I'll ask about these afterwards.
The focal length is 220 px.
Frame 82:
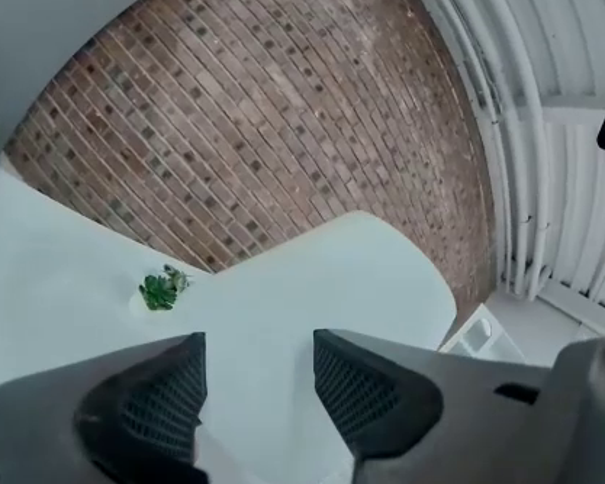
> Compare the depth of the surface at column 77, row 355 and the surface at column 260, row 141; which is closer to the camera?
The surface at column 77, row 355
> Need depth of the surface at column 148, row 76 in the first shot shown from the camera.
56.9 centimeters
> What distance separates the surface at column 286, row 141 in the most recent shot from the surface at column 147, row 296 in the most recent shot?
78.7 centimeters
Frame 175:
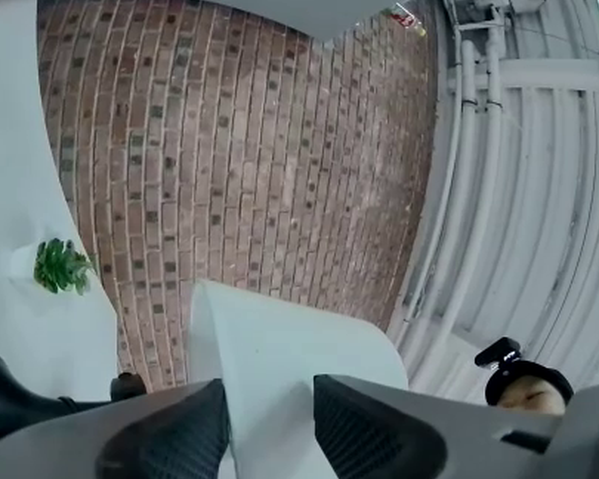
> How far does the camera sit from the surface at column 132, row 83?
57.4 centimeters
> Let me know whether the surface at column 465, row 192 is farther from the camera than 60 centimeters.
Yes
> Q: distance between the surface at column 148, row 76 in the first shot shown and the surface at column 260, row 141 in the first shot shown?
52.3 centimeters
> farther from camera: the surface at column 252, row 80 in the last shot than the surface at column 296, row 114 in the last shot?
No
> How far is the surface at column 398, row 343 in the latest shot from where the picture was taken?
170.7 centimeters
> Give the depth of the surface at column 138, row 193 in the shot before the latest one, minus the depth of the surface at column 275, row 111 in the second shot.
-17.0 centimeters
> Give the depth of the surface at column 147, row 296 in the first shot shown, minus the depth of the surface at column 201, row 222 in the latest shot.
-51.2 centimeters
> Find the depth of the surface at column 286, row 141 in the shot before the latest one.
86.4 centimeters
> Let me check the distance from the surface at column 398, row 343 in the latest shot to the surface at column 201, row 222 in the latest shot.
177.5 centimeters
